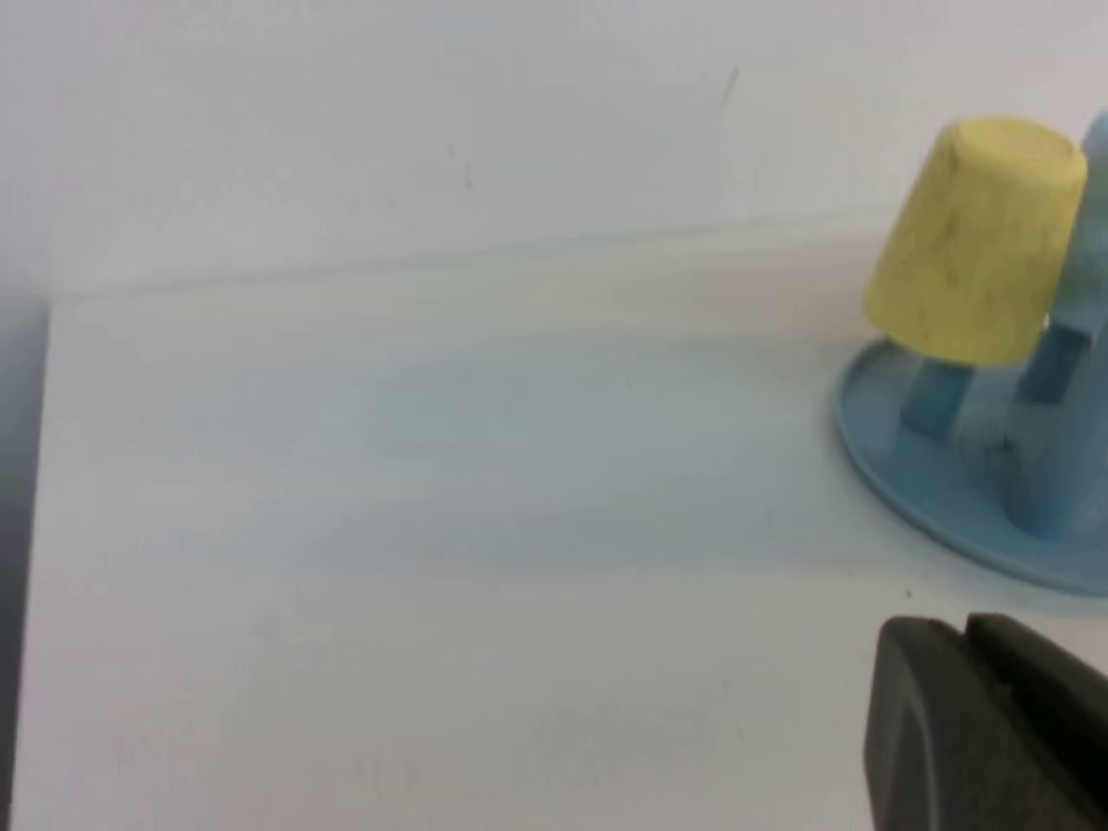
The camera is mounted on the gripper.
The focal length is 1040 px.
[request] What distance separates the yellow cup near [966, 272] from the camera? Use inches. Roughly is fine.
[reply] 16 inches.
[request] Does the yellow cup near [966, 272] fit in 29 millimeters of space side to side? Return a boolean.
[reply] False
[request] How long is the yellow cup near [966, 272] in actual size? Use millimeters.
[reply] Maybe 99 millimeters.
